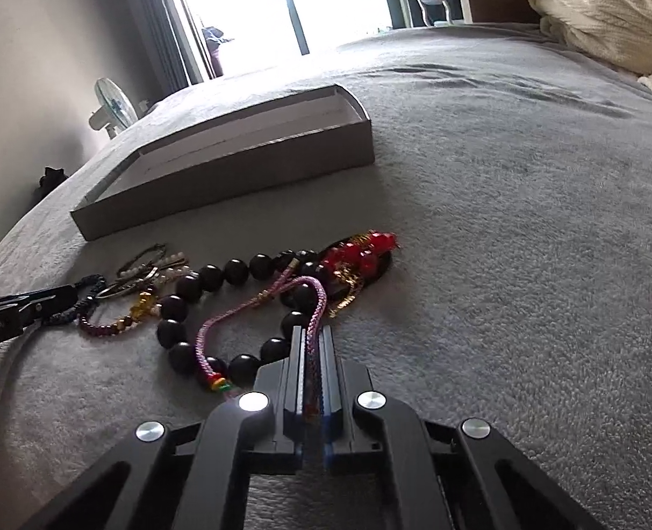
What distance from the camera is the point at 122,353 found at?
13.9 cm

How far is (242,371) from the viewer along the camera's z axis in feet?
0.408

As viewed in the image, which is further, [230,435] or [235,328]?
[235,328]

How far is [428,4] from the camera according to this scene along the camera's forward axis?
3.832ft

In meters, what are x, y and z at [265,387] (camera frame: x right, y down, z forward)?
(-0.017, 0.035, 0.089)

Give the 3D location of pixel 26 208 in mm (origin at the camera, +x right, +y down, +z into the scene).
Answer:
(-1465, -271, 1103)

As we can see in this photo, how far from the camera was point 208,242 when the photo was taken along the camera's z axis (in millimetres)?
218

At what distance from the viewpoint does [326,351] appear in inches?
4.15

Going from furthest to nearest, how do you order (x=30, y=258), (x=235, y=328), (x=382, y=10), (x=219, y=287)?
(x=382, y=10), (x=30, y=258), (x=219, y=287), (x=235, y=328)

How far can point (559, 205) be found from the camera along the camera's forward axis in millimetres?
171

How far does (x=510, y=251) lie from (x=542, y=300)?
36 mm

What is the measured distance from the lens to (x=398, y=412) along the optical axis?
7.5 cm

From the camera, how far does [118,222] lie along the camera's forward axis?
261 millimetres

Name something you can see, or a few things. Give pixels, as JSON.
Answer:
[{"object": "pink cord bracelet", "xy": [258, 306]}, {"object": "black bead bracelet", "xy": [215, 276]}]

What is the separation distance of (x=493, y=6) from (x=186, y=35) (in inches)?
89.78

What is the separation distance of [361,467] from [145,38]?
297.3 centimetres

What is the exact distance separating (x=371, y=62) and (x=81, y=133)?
180.2 cm

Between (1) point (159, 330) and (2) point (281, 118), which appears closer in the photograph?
(1) point (159, 330)
